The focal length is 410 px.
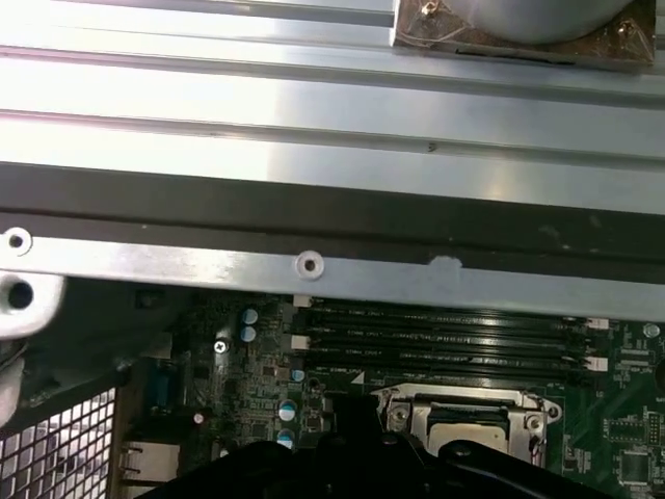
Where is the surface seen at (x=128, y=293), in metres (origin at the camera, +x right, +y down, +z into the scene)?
(-0.060, 0.012, 0.122)

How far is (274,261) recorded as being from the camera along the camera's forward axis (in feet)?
0.230

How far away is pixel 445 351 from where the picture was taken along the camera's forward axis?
0.704ft

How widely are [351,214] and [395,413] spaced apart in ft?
0.544

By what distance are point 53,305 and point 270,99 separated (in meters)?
0.206

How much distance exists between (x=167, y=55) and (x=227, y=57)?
36 mm

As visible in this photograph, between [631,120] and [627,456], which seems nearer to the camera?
[627,456]

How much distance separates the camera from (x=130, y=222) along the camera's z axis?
0.229ft

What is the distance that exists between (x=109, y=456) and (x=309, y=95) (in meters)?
0.215

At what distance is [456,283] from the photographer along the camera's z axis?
7.0cm

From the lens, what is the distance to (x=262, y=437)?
0.211 metres

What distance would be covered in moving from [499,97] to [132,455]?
27.7 cm

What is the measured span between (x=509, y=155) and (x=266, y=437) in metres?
0.214

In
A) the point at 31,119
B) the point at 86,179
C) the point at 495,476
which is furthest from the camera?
the point at 31,119

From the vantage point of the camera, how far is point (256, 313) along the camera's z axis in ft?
0.689

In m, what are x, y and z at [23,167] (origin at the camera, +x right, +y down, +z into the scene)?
(-0.052, -0.015, 0.069)

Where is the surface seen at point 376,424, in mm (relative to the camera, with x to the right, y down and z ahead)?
(14, 53, 128)

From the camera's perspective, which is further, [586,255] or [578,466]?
[578,466]

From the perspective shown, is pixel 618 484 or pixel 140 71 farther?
pixel 140 71

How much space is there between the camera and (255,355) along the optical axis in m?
0.214

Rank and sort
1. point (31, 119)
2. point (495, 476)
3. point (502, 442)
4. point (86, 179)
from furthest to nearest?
point (31, 119) → point (502, 442) → point (495, 476) → point (86, 179)

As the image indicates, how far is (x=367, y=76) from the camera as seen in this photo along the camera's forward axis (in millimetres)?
252

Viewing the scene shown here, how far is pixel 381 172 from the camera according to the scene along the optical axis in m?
0.249
